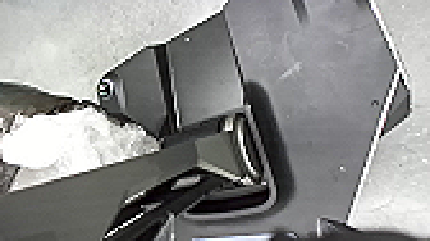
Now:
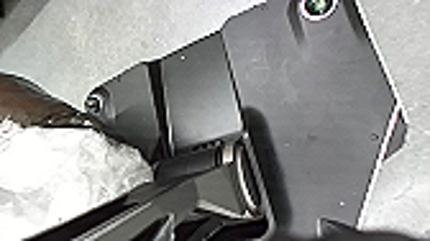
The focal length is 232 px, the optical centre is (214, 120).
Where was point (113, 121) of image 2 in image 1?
[123, 103]
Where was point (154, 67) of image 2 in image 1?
[160, 51]
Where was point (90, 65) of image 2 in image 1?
[102, 54]
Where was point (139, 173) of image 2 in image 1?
[145, 145]
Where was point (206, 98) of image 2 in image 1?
[210, 77]
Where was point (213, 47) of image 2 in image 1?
[216, 26]
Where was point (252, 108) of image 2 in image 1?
[254, 83]
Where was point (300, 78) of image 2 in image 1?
[301, 49]
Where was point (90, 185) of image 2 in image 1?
[101, 152]
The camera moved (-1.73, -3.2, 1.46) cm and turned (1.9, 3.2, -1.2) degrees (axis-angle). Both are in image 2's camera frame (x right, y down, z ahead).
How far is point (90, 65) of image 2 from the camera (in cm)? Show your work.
Match in image 1: (102, 54)
Lens distortion: small
Without the rotation = (102, 54) rotated by (-1.9, -3.2, 1.2) degrees = (88, 58)
Parallax in y = 58 − 65 = -7 px, too small to triangulate
Estimated depth ≈ 96.4 cm
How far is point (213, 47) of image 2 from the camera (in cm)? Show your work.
Match in image 1: (216, 26)
Lens distortion: small
Without the rotation = (216, 26) rotated by (-1.9, -3.2, 1.2) degrees = (205, 35)
Parallax in y = 35 − 47 = -12 px
Pixels from centre = 35 − 120 = -85 px
Depth = (focal length × move down − pixels from centre × move ahead) / parallax = (232 × (-3.2) − (-85) × 1.46) / (-12) = (-742.4 − (-124.1)) / (-12) = -618.3 / (-12) = 51.5 cm
